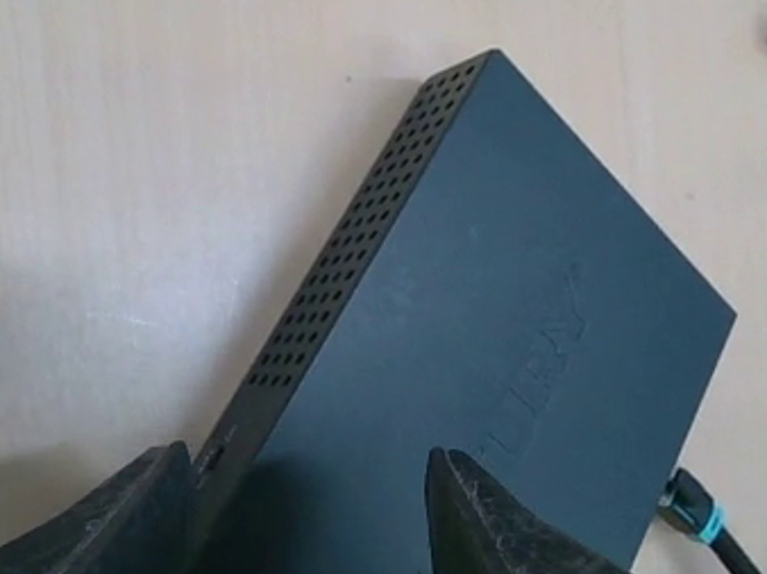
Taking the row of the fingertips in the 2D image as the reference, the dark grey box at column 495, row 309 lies above it.
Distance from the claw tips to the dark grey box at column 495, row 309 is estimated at 6 cm.
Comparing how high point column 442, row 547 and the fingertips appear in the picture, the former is lower.
